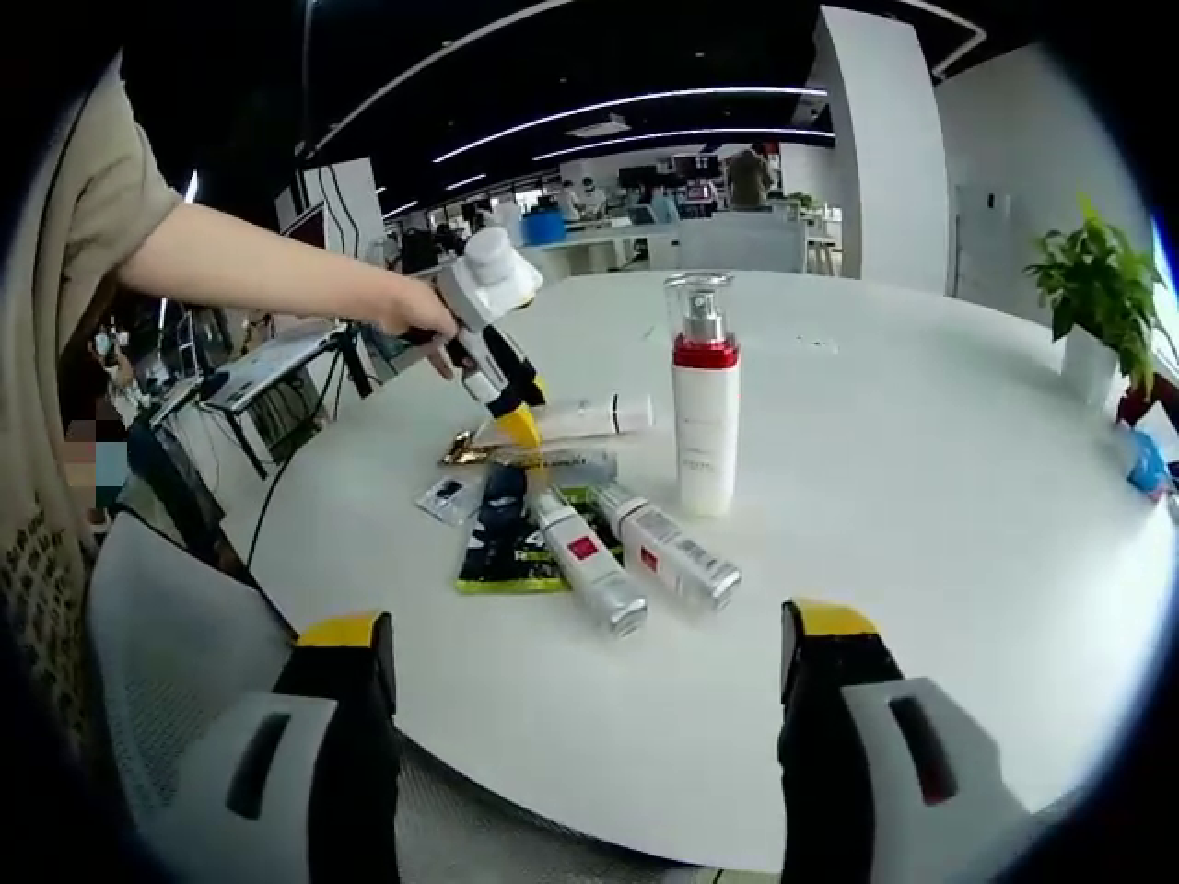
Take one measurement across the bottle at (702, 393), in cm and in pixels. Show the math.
Real size: about 3.7 cm
Edge pixels: (674, 395), (737, 391)
Size in the image = sqrt((737 - 674)^2 + (395 - 391)^2) = 63 px
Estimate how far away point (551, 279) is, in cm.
263.7
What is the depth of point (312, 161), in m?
2.746
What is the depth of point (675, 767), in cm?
13.3
